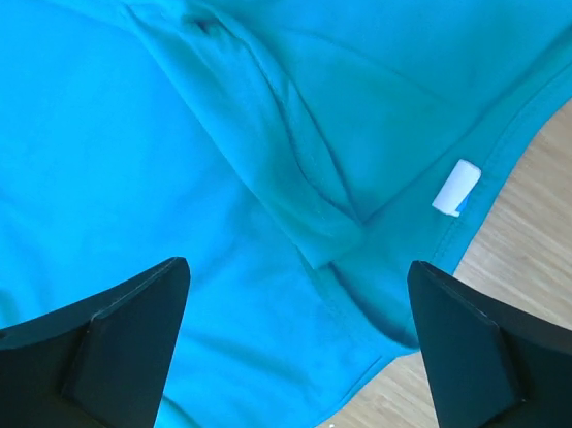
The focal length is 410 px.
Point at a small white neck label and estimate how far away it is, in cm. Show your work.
Location: (463, 178)
Opposite edges: (443, 213), (473, 165)
Size in pixels = √((473 − 443)² + (213 − 165)²) = 57 px
Physical size ≈ 2.7 cm
Depth = focal length × physical size ÷ size in pixels = 410 × 2.7 ÷ 57 = 19.4 cm
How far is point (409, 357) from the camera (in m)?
0.220
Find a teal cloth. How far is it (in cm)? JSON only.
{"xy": [265, 127], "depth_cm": 19.5}
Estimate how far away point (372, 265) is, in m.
0.212
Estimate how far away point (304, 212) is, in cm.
20.0
